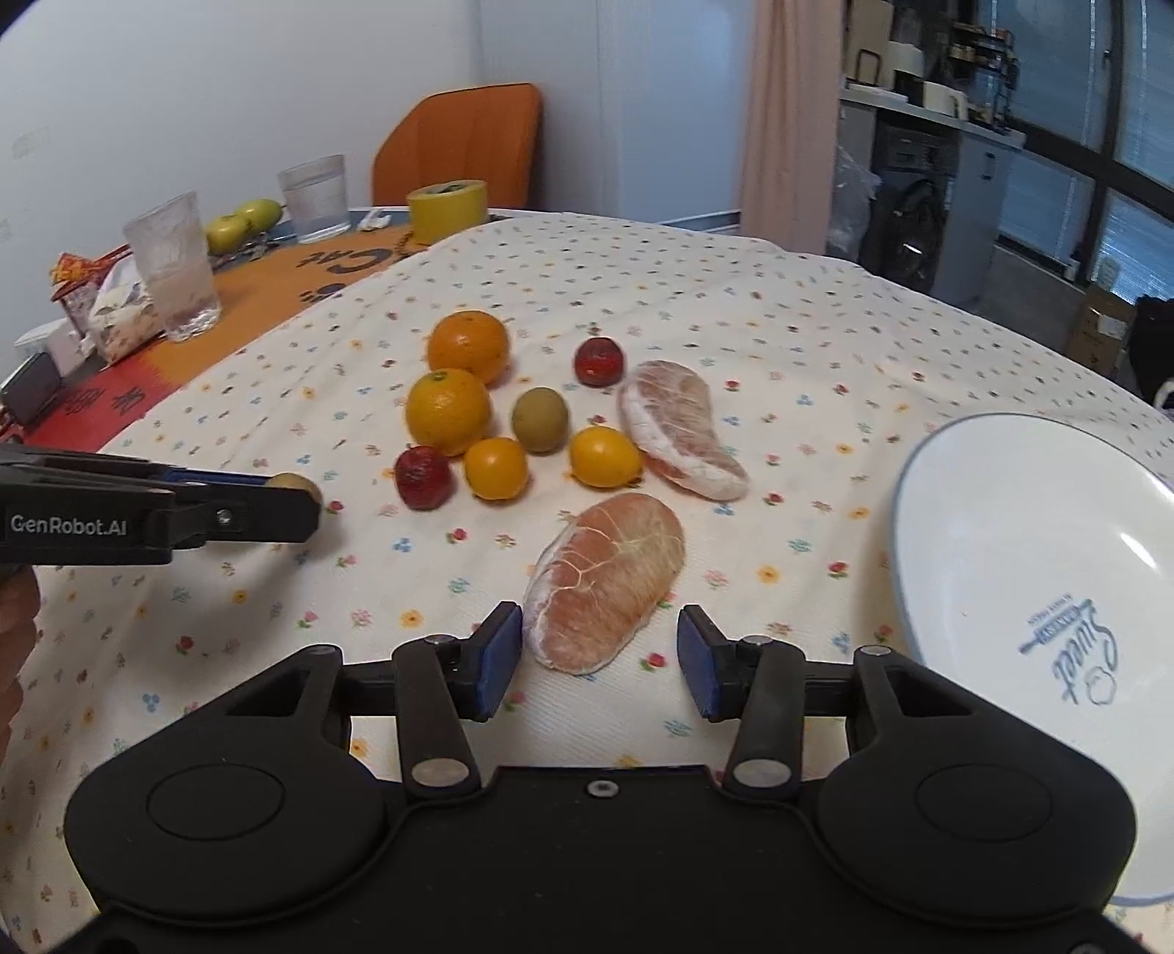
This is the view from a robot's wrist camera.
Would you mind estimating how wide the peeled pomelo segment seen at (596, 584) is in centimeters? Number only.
3.6
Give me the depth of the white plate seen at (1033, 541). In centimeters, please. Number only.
17.5
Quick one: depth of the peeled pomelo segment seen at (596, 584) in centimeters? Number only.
14.9
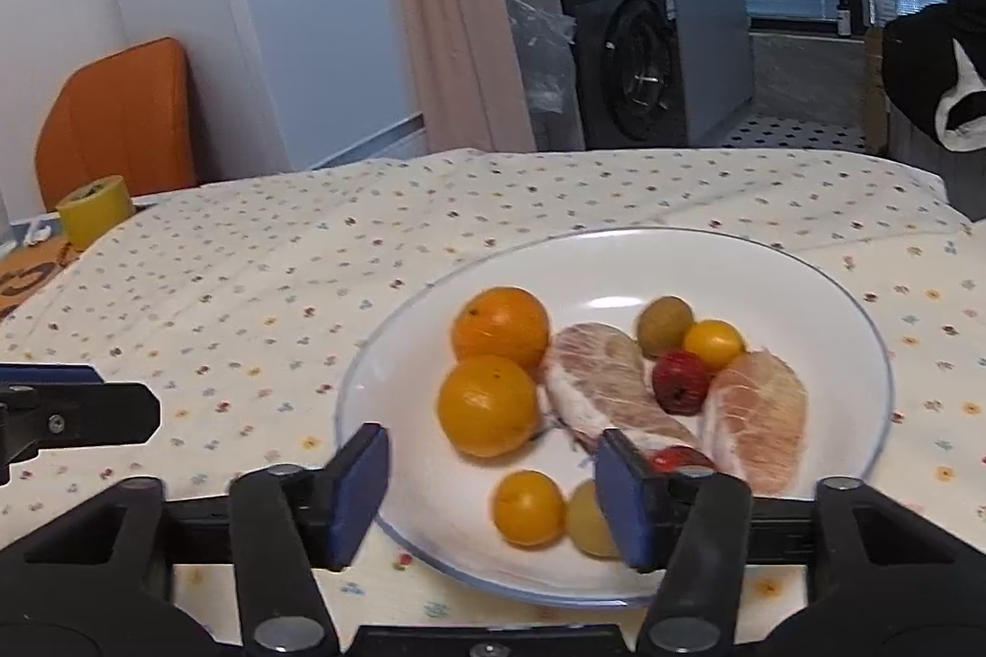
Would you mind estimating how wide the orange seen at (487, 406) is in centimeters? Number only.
3.8
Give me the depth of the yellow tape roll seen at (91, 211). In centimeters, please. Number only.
58.1
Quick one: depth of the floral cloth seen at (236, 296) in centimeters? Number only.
42.5
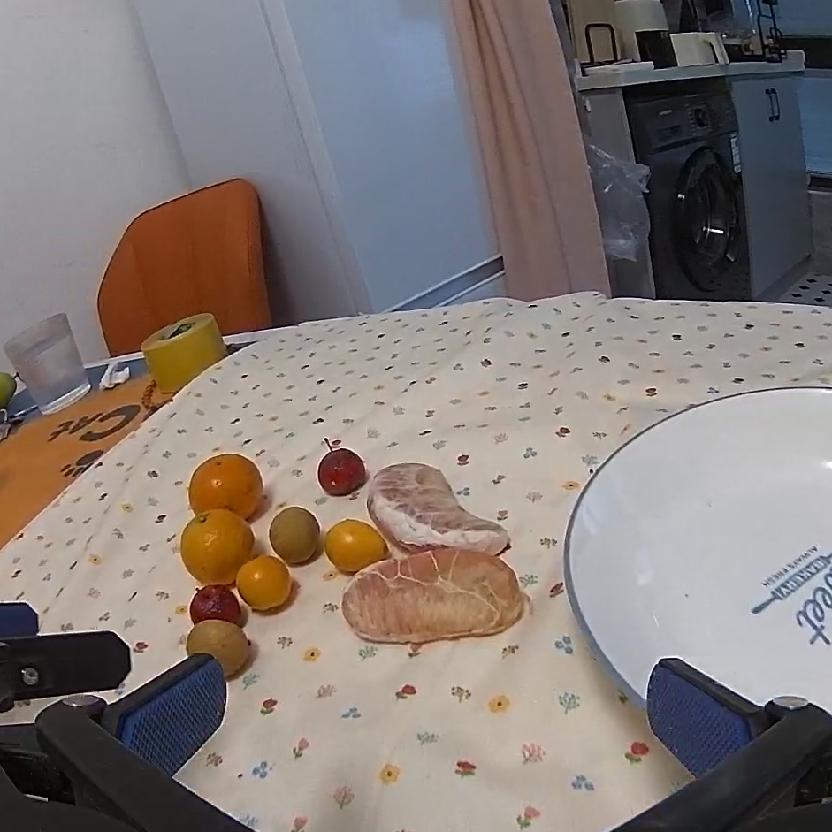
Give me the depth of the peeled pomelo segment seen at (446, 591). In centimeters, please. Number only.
25.9
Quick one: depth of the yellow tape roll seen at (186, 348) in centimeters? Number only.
57.9
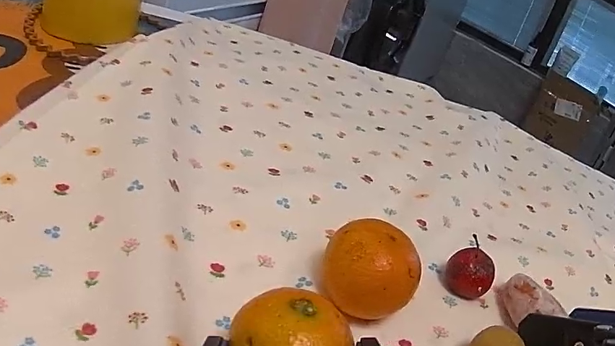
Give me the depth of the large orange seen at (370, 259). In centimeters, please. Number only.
20.9
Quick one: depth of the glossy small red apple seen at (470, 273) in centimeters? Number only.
25.3
